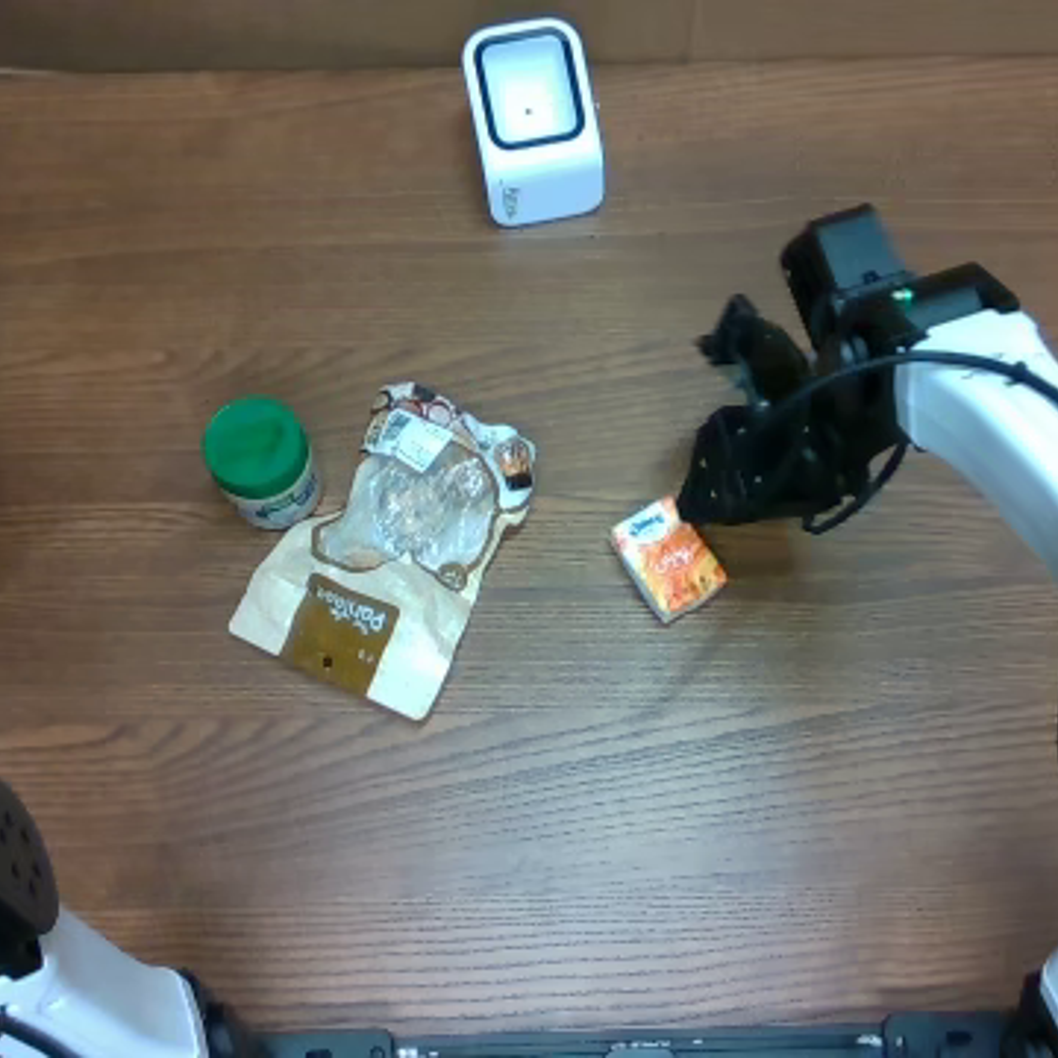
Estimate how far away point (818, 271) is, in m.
0.74
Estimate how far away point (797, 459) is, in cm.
77.7
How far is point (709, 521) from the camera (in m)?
0.85
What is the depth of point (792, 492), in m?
0.80
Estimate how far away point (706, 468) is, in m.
0.84
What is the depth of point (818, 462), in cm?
77.1
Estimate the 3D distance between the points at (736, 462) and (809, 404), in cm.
5.5
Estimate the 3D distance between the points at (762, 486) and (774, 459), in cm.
1.7
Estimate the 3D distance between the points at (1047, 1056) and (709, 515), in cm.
35.8
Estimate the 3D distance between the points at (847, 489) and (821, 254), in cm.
15.8
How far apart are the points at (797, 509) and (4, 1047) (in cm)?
50.3
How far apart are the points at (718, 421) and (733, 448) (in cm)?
1.8
